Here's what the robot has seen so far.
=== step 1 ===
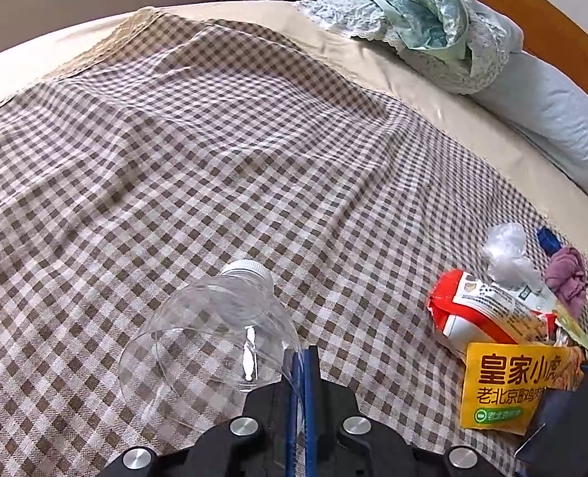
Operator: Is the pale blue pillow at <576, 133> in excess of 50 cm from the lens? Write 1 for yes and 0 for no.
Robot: 1
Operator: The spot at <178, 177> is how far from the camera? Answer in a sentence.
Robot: From where the picture was taken, the spot at <178, 177> is about 24.0 cm away.
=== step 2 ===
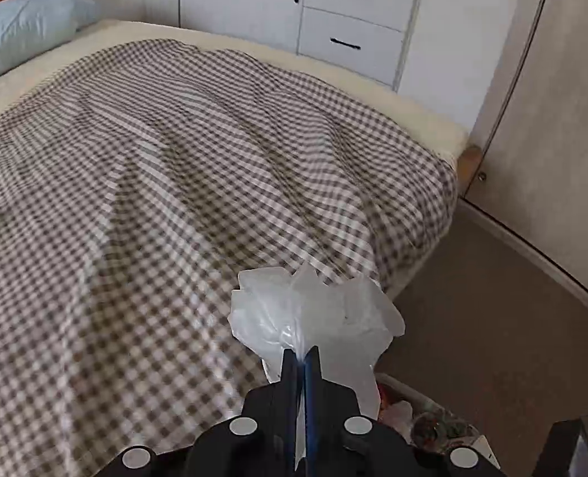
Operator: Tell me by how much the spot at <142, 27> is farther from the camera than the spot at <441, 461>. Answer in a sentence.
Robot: Measured from the camera, the spot at <142, 27> sits behind the spot at <441, 461> by 86.7 cm.
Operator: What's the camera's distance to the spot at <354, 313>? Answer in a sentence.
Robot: Looking through the camera, the spot at <354, 313> is about 14.8 cm away.
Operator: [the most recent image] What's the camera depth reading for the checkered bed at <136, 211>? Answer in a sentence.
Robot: Seen from the camera, the checkered bed at <136, 211> lies at a depth of 31.8 cm.
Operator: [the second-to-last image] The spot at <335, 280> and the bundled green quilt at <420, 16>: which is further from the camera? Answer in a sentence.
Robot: For the spot at <335, 280> versus the bundled green quilt at <420, 16>, the deeper object is the bundled green quilt at <420, 16>.
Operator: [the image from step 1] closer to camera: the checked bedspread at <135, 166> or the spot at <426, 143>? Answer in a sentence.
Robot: Looking at the checked bedspread at <135, 166> and the spot at <426, 143>, what sits nearer the lens is the checked bedspread at <135, 166>.
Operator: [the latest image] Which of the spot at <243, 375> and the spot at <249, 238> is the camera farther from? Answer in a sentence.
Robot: As for the spot at <243, 375> and the spot at <249, 238>, the farther away is the spot at <249, 238>.
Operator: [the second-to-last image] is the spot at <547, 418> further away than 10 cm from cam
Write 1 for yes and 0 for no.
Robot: 1
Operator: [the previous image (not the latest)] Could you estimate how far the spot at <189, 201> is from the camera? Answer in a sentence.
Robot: The scene depth at the spot at <189, 201> is 22.8 cm.
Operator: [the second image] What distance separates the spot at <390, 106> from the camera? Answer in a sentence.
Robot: The spot at <390, 106> is at a depth of 55.7 cm.
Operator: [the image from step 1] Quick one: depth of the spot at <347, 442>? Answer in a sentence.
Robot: The camera sees the spot at <347, 442> at a depth of 7.1 cm.
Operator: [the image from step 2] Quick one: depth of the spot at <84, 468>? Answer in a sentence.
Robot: The z-distance from the camera to the spot at <84, 468> is 14.8 cm.
